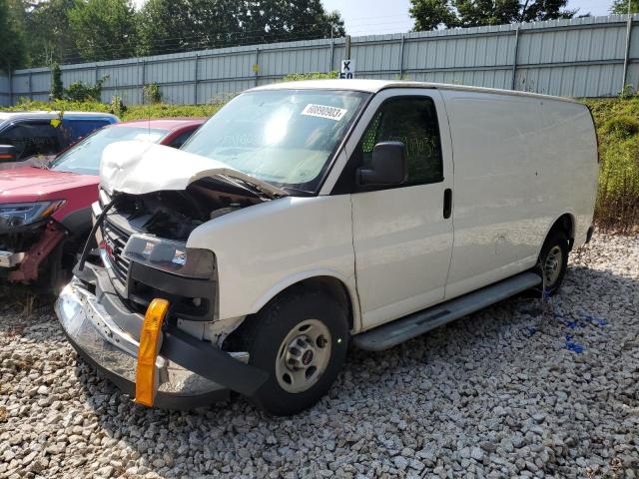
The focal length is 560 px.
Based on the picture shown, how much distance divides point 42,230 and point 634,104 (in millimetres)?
18933

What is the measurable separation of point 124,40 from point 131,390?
6682 centimetres

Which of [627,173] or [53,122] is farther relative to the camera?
[627,173]

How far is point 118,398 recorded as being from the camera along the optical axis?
12.3 ft

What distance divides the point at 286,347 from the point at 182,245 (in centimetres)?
89

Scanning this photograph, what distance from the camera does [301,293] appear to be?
3.38m

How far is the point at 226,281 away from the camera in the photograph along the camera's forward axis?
2998 millimetres

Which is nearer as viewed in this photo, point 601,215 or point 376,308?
point 376,308

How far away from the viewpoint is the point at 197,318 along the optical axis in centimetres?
304

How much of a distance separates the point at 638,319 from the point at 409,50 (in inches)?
819

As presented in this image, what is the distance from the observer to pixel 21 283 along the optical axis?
5.34 m

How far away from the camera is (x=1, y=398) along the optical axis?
12.2ft

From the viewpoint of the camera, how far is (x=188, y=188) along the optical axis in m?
3.38

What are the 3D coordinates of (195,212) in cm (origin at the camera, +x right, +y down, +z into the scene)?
(-75, -17, 337)

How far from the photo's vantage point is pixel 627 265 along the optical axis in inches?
298

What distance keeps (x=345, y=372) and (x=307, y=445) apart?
94cm

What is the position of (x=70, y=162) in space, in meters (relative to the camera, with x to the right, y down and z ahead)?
(-2.82, -0.88, 6.30)

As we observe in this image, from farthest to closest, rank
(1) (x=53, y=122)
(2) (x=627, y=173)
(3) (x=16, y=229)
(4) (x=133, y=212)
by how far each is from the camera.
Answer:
(2) (x=627, y=173), (1) (x=53, y=122), (3) (x=16, y=229), (4) (x=133, y=212)

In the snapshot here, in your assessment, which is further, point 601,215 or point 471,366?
point 601,215

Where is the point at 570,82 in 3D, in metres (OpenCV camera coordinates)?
(9.56, -5.99, 21.17)

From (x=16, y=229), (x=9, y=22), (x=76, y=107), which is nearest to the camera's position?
(x=16, y=229)

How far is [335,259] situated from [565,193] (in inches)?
138

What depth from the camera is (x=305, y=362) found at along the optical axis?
11.4ft
